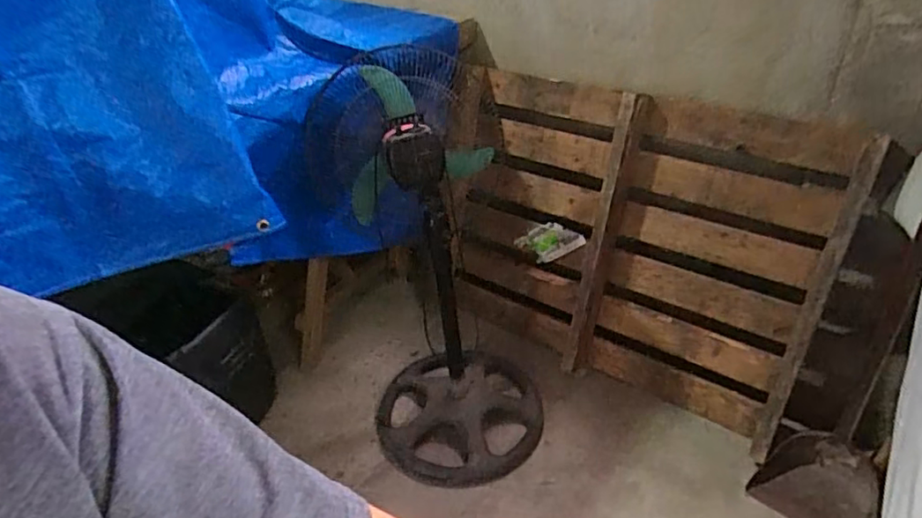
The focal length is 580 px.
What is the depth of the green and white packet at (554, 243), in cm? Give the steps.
Edges: (513, 242), (586, 240)
Actual size: about 20.0 cm
Size in the image = sqrt((586 - 513)^2 + (242 - 240)^2) = 73 px
Depth = focal length * actual size / size in the image = 580 * 20.0 / 73 = 158.9 cm
